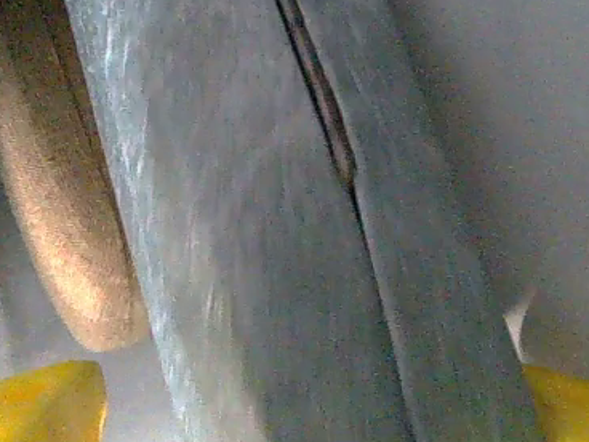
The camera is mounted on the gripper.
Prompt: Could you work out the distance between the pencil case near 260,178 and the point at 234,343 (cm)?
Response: 1.8 cm

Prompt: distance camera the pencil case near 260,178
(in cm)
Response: 7.2 cm

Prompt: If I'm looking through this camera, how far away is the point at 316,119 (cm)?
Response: 7.5 cm

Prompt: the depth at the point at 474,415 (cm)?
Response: 7.1 cm

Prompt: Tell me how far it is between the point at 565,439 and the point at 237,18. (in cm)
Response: 6.3 cm

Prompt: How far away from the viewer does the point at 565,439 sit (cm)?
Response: 7.2 cm

